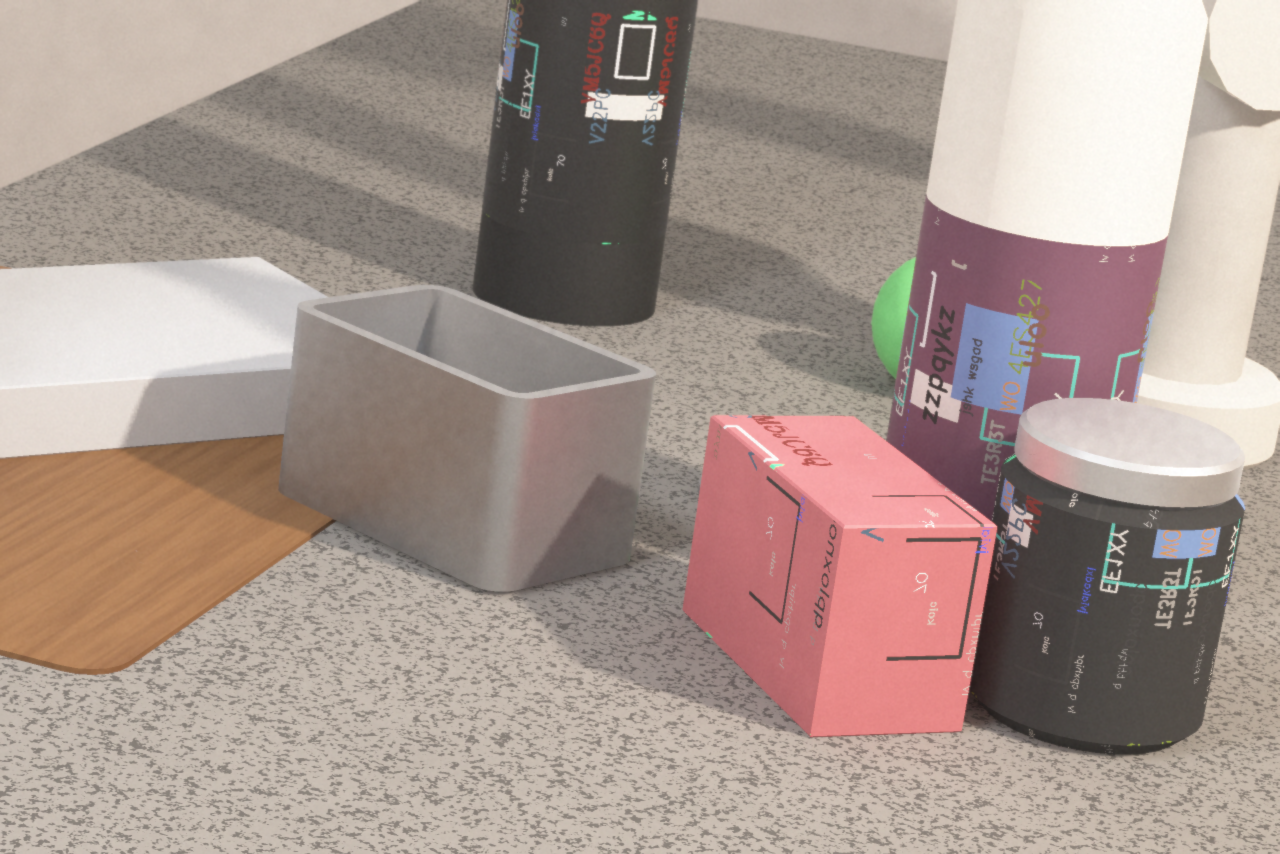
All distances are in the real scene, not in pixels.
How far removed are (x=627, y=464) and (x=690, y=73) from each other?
95.9 centimetres

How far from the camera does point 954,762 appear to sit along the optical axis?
1092 mm

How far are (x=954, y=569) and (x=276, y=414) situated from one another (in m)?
0.335

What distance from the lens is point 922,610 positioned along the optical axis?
1095 mm

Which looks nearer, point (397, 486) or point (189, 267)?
point (397, 486)

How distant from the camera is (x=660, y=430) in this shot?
1.397m

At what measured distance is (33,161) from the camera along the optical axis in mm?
4673

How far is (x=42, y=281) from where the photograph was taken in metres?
1.377

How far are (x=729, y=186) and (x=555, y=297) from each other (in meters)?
0.337

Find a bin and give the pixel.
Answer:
[465,436]

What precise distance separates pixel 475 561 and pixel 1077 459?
226 millimetres

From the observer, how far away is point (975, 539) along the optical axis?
3.588ft

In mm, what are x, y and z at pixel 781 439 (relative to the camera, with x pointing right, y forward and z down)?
(50, 1154, 4)

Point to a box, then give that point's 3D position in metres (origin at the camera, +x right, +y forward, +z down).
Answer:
(838, 574), at (0.065, 1.078, 0.048)

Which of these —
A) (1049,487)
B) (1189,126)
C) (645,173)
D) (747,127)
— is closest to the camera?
(1049,487)

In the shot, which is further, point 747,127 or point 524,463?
point 747,127

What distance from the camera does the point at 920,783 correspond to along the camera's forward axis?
1072mm

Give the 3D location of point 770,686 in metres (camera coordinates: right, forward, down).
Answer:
(0.045, 1.124, 0.088)

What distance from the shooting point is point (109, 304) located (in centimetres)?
135.8
